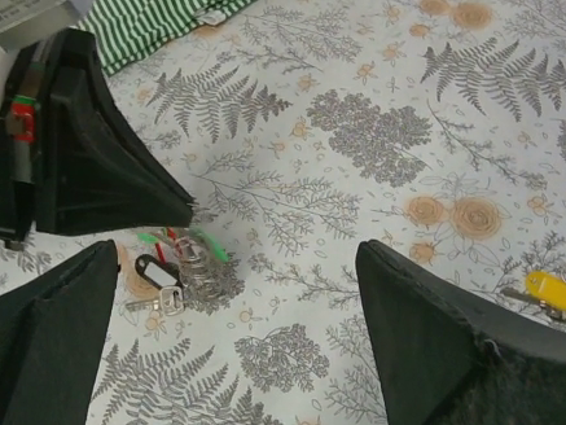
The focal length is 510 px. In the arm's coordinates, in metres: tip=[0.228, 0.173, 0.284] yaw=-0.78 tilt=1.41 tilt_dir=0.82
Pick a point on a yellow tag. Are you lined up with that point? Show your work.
Yellow tag: at (548, 288)
Spot straight below the gripper: (312, 393)
Gap right in the image ≈ 0.185 m
Gap up in the image ≈ 0.069 m
Image right, in the arm's axes = (cos(yaw), sin(yaw)) = (cos(-0.78), sin(-0.78)) = (0.711, -0.703)
Image up, in the arm's axes = (-sin(yaw), cos(yaw)) = (0.703, 0.711)
Move = gap right × image right + gap up × image up = 0.185 × (0.711, -0.703) + 0.069 × (0.703, 0.711) = (0.180, -0.081) m
Target = tip + move = (0.228, 0.173) + (0.180, -0.081) = (0.408, 0.092) m
Distance to move = √(0.180² + (-0.081)²) = 0.197 m
Lined up (within 0.02 m)? 0.197 ≥ 0.02, so no
